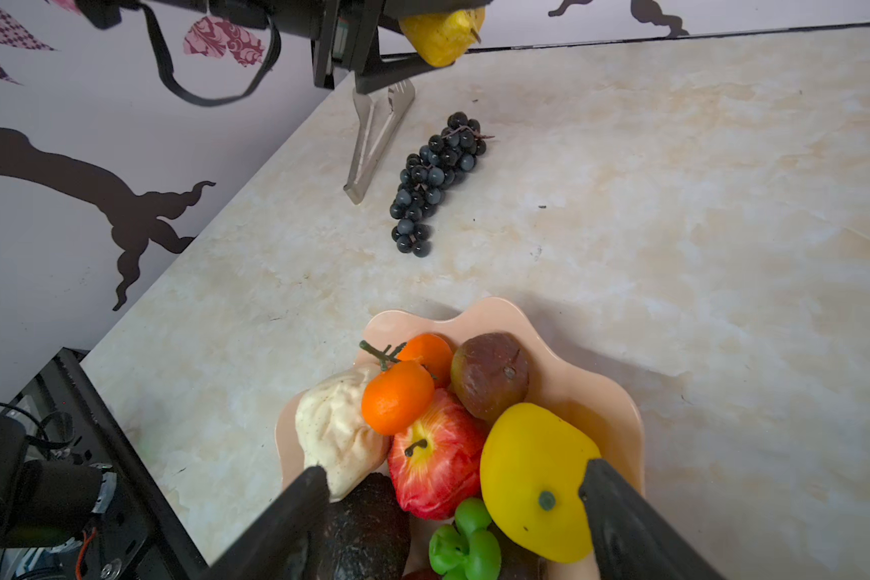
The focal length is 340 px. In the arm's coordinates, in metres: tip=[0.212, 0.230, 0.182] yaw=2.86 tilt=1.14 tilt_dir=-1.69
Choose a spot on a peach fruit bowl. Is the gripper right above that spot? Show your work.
Peach fruit bowl: pixel (487, 311)
Where the gripper would land: (506, 508)
Offset right in the image ~ -0.008 m
Offset up in the image ~ 0.116 m
Image right, in the arm's axes = (cos(yaw), sin(yaw)) = (cos(2.86), sin(2.86)) = (-0.961, 0.278)
Image up, in the arm's axes = (-sin(yaw), cos(yaw)) = (-0.278, -0.961)
Move = offset right * image right + offset up * image up = -0.008 * (-0.961, 0.278) + 0.116 * (-0.278, -0.961) = (-0.025, -0.114) m
Goal = tip + move = (0.212, 0.230) + (-0.025, -0.114) = (0.187, 0.116) m
Length of the move = sqrt((-0.025)**2 + (-0.114)**2) = 0.117 m
Lined up (within 0.02 m)? 0.117 >= 0.02, so no
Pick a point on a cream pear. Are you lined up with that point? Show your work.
Cream pear: pixel (335, 428)
Where the gripper would land: (506, 508)
Offset right in the image ~ -0.096 m
Offset up in the image ~ 0.041 m
Image right, in the arm's axes = (cos(yaw), sin(yaw)) = (cos(2.86), sin(2.86)) = (-0.961, 0.278)
Image up, in the arm's axes = (-sin(yaw), cos(yaw)) = (-0.278, -0.961)
Move = offset right * image right + offset up * image up = -0.096 * (-0.961, 0.278) + 0.041 * (-0.278, -0.961) = (0.081, -0.066) m
Goal = tip + move = (0.212, 0.230) + (0.081, -0.066) = (0.293, 0.164) m
Length of the move = sqrt(0.081**2 + (-0.066)**2) = 0.104 m
Lined up (within 0.02 m)? 0.104 >= 0.02, so no
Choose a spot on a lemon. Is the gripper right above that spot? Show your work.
Lemon: pixel (534, 471)
Where the gripper would land: (506, 508)
Offset right in the image ~ 0.015 m
Offset up in the image ~ 0.013 m
Image right, in the arm's axes = (cos(yaw), sin(yaw)) = (cos(2.86), sin(2.86)) = (-0.961, 0.278)
Image up, in the arm's axes = (-sin(yaw), cos(yaw)) = (-0.278, -0.961)
Move = offset right * image right + offset up * image up = 0.015 * (-0.961, 0.278) + 0.013 * (-0.278, -0.961) = (-0.018, -0.008) m
Goal = tip + move = (0.212, 0.230) + (-0.018, -0.008) = (0.194, 0.222) m
Length of the move = sqrt((-0.018)**2 + (-0.008)**2) = 0.01970 m
Lined up (within 0.02 m)? 0.01970 < 0.02, so yes
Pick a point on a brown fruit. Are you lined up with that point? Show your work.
Brown fruit: pixel (490, 374)
Where the gripper would land: (506, 508)
Offset right in the image ~ -0.007 m
Offset up in the image ~ 0.066 m
Image right, in the arm's axes = (cos(yaw), sin(yaw)) = (cos(2.86), sin(2.86)) = (-0.961, 0.278)
Image up, in the arm's axes = (-sin(yaw), cos(yaw)) = (-0.278, -0.961)
Move = offset right * image right + offset up * image up = -0.007 * (-0.961, 0.278) + 0.066 * (-0.278, -0.961) = (-0.012, -0.065) m
Goal = tip + move = (0.212, 0.230) + (-0.012, -0.065) = (0.200, 0.165) m
Length of the move = sqrt((-0.012)**2 + (-0.065)**2) = 0.066 m
Lined up (within 0.02 m)? 0.066 >= 0.02, so no
